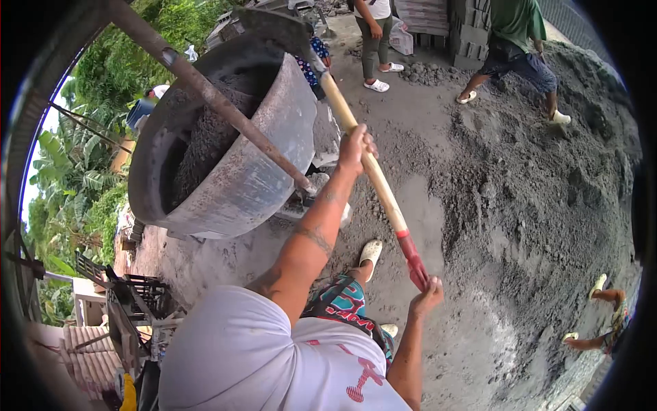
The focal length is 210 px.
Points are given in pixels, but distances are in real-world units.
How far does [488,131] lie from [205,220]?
2.157 meters

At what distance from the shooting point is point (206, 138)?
0.795m

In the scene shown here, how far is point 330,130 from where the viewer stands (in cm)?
112.4

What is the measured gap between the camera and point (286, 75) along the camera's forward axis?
2.440 ft

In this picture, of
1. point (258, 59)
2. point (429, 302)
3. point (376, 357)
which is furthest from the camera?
point (258, 59)

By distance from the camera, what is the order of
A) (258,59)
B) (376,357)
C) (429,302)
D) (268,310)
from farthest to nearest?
(258,59) → (429,302) → (376,357) → (268,310)

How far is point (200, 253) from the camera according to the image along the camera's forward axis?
195.3 cm

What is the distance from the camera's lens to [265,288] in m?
0.252

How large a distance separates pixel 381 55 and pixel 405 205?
1.607 meters

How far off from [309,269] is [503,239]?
156.9 cm

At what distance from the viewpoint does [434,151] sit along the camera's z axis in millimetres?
1534

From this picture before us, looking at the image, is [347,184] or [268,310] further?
[347,184]

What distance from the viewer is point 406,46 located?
1820 millimetres

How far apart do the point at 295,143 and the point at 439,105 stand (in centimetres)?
157.0

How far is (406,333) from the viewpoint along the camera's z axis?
45.8 centimetres

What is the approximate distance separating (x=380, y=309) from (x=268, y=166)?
47.17 inches

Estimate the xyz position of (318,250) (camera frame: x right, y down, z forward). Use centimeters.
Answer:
(-1.4, 7.2, 40.5)

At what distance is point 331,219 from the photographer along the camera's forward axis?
1.450ft

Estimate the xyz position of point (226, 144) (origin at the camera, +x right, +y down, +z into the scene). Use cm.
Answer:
(-42.5, -29.3, 80.1)

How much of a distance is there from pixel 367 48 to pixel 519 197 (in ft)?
5.490

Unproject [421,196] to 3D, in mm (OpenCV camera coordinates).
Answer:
(720, -123, 1477)

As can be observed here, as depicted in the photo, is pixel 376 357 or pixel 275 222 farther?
pixel 275 222
